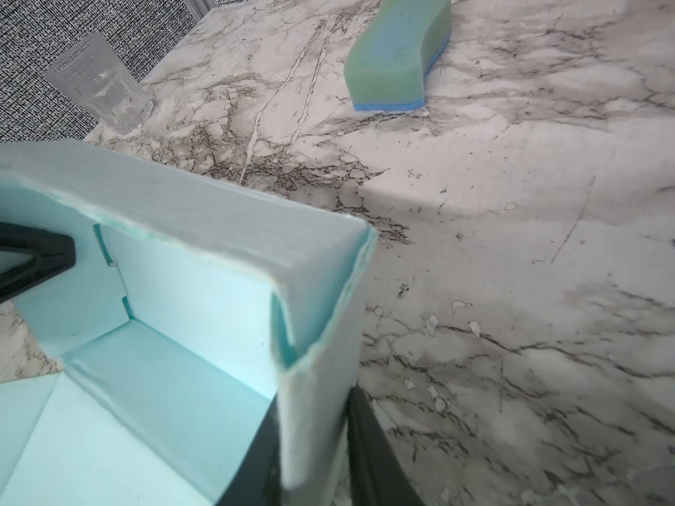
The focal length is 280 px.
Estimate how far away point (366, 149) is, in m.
0.21
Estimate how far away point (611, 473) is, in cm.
9.7
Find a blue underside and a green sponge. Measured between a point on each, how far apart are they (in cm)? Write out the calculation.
Blue underside: at (407, 106), depth ≈ 21.4 cm
Green sponge: at (401, 43), depth ≈ 20.8 cm
Difference in the image plane ≈ 4.1 cm
Depth difference = 21.4 − 20.8 = 0.6 cm
Distance = √(difference in the image plane² + depth difference²) = √(4.1² + 0.6²) = 4.1 cm
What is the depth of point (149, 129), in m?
0.38
